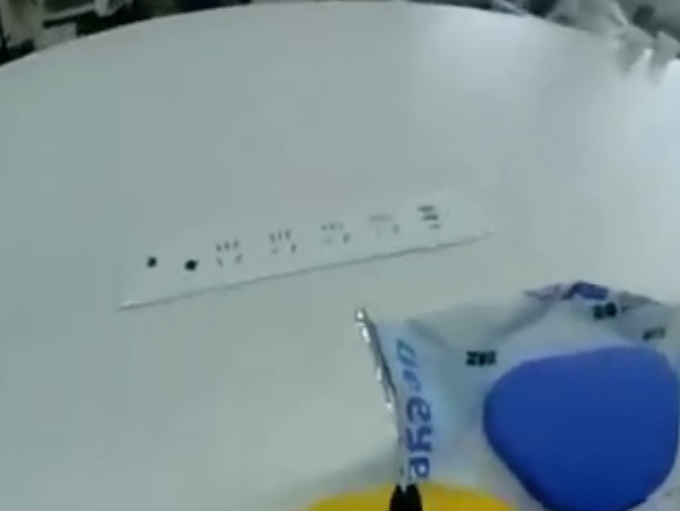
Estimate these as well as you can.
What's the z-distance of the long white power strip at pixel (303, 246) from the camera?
approx. 33.8 cm
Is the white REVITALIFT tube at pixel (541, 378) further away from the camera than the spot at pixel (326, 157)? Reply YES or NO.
No white REVITALIFT tube in view, so I can't say.
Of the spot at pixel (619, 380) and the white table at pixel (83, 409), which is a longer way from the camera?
the white table at pixel (83, 409)
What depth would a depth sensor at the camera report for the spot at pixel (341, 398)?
approx. 26.2 cm
